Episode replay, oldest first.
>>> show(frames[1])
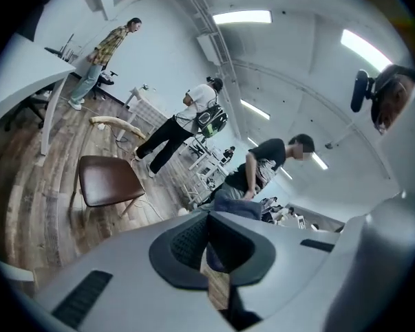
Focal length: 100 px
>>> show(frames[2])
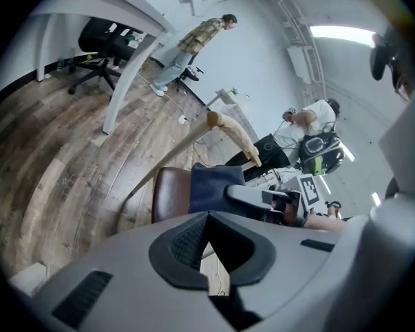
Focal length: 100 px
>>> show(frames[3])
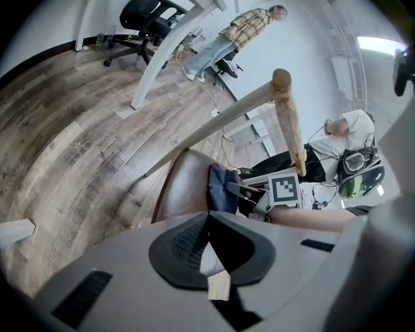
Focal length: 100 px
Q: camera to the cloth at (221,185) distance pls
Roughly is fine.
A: Approximately 0.3 m.
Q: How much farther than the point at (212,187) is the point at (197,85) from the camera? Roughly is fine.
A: 1.0 m more distance.
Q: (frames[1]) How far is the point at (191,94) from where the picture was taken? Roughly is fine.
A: It's 1.1 m away.
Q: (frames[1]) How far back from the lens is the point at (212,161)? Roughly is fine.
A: The depth is 2.6 m.
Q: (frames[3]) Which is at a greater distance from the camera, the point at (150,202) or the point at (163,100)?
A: The point at (163,100) is further.
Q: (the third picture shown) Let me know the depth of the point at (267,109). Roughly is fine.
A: 0.9 m.
